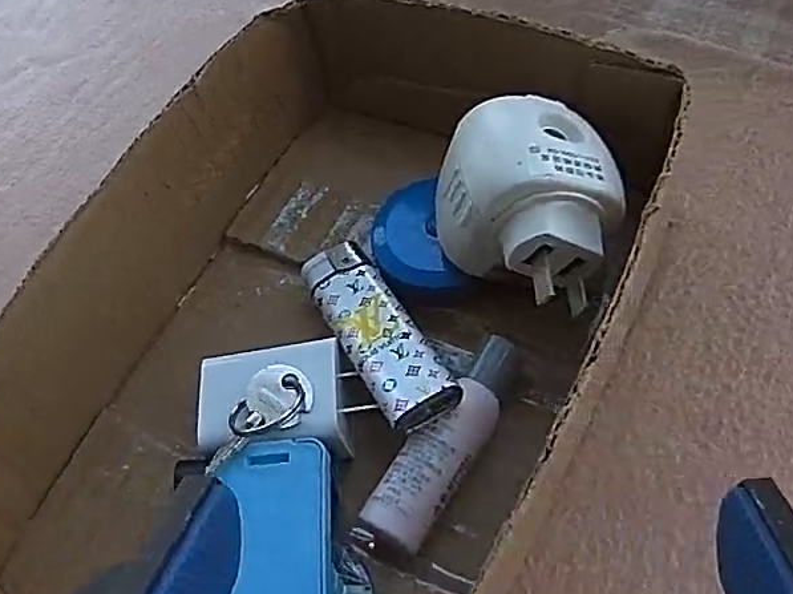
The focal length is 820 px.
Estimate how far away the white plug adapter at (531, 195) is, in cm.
24.9
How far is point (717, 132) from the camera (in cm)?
32.2
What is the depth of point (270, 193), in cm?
31.8
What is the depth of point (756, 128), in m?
0.320
